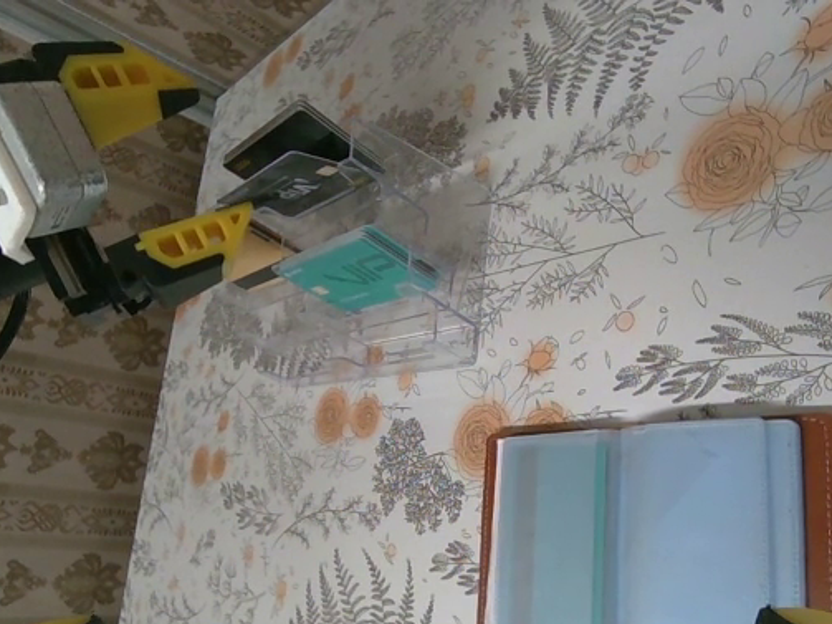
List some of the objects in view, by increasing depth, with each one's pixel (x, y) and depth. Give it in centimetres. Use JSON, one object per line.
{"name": "teal card", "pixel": [364, 268], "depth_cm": 35.1}
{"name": "clear plastic card organizer", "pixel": [381, 278], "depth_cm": 36.0}

